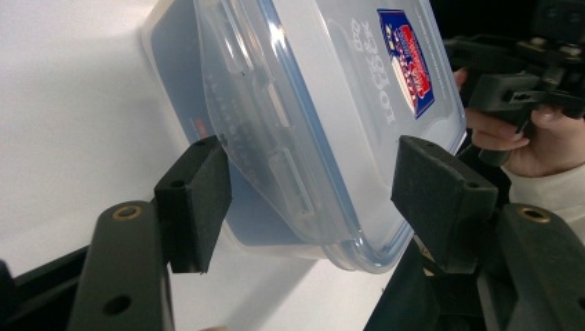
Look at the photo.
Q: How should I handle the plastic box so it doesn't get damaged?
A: Grip gently, without crushing the sides.
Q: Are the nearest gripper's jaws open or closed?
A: Open, with a wide gap.
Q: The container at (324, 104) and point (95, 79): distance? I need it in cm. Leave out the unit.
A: 8.5
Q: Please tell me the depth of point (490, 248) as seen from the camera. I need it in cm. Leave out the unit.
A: 6.7
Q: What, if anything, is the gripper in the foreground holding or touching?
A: Its jaws are on either side of a clear plastic box's corner, but it's hard to tell whether they are touching it.
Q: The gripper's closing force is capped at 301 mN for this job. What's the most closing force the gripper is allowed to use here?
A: The closing force is capped at 301 mN.
